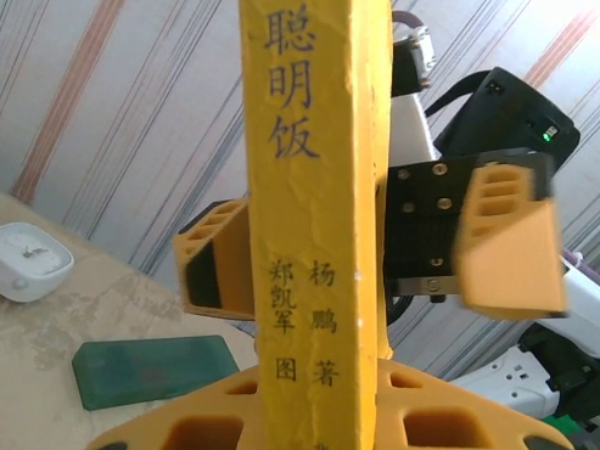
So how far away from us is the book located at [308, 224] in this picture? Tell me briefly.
53 millimetres.
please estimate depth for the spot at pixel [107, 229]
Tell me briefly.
Around 772 millimetres.
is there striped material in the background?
Yes, behind the arm.
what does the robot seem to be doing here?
Picking up or moving a book.
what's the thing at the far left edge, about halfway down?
It's a small white clock with a round face.
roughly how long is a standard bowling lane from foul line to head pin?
About 18 m (60 ft).
